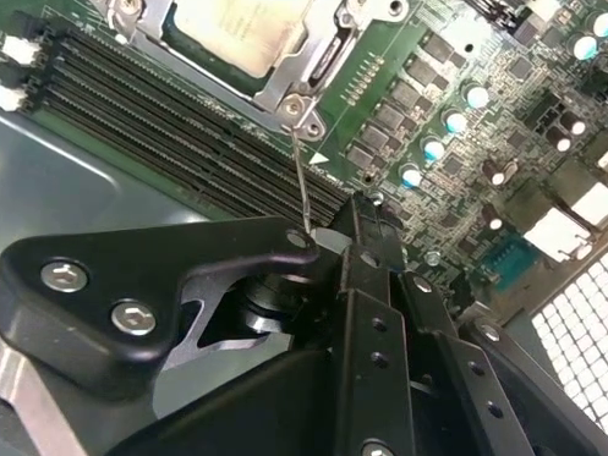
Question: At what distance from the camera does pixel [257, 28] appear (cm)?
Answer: The depth is 18.0 cm.

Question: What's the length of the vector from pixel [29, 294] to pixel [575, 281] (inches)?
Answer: 7.6 in

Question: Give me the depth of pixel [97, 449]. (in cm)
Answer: About 6.2 cm from the camera.

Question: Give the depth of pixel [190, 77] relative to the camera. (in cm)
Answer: 19.7 cm, roughly.

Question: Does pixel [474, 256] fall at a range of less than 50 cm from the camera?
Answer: Yes

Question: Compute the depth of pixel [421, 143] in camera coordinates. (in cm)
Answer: Looks like 20.2 cm.

